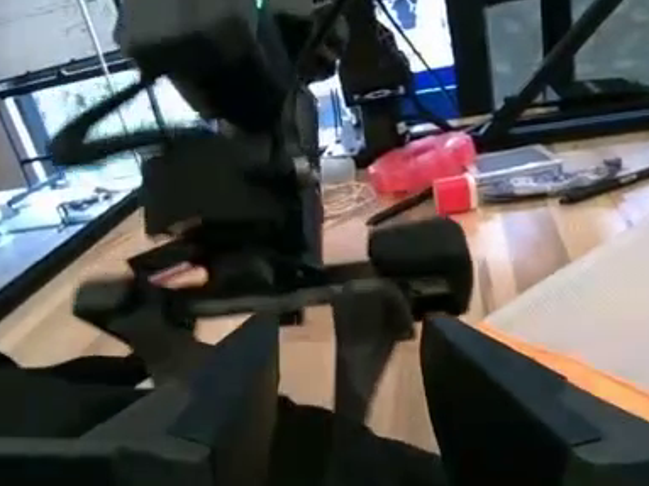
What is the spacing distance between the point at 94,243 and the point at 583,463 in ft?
2.468

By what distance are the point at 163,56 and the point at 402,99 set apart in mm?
551

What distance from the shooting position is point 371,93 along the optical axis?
0.692m

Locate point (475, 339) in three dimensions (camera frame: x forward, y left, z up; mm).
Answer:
(91, -25, -16)

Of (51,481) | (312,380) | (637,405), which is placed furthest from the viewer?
(312,380)

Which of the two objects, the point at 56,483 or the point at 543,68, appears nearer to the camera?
the point at 56,483

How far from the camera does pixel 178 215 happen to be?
231 millimetres

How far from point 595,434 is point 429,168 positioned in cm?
58.8

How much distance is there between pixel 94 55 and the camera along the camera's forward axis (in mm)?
3641

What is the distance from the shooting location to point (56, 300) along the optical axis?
0.587m

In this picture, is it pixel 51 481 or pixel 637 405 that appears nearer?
pixel 51 481

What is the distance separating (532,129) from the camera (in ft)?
2.381

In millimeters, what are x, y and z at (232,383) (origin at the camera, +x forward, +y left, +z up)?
(73, 12, -19)

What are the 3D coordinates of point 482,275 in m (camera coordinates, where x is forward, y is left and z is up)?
(0.463, -0.130, -0.027)

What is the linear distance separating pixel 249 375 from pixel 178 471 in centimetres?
2.9

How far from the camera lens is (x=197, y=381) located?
2.88 inches

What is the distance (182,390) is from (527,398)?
0.146ft

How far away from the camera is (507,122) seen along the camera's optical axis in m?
0.717

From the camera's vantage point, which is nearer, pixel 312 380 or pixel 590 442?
pixel 590 442

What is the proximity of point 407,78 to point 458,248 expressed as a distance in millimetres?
498

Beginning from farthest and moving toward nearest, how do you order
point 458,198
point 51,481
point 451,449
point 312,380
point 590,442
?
point 458,198 > point 312,380 > point 451,449 > point 590,442 > point 51,481

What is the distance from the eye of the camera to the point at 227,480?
0.212 ft

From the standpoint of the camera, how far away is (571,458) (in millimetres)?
58
